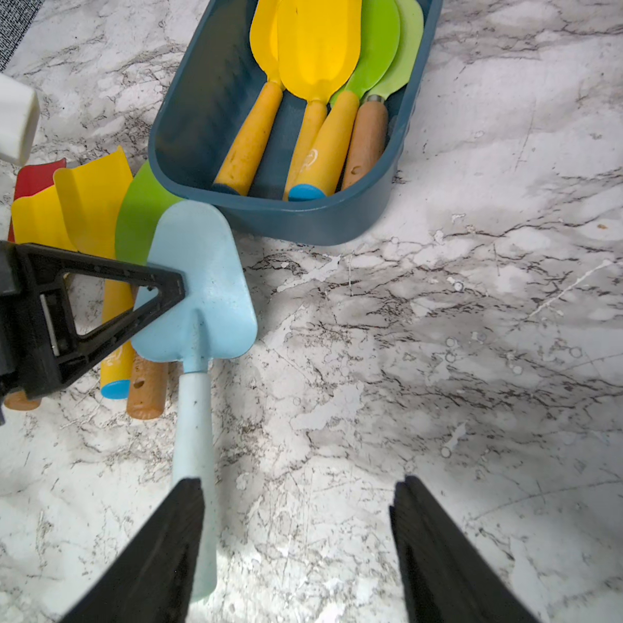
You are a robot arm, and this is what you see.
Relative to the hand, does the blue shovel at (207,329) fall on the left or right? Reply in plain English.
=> Relative to the gripper, the blue shovel at (207,329) is on the left.
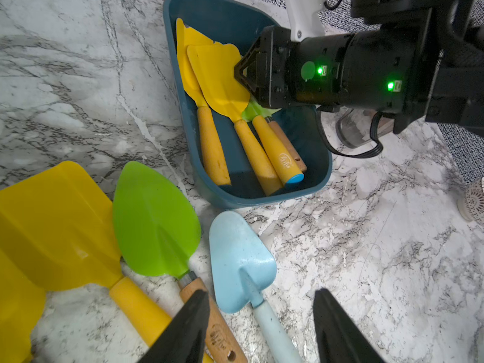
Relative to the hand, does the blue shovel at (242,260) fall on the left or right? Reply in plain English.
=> Relative to the gripper, the blue shovel at (242,260) is on the left.
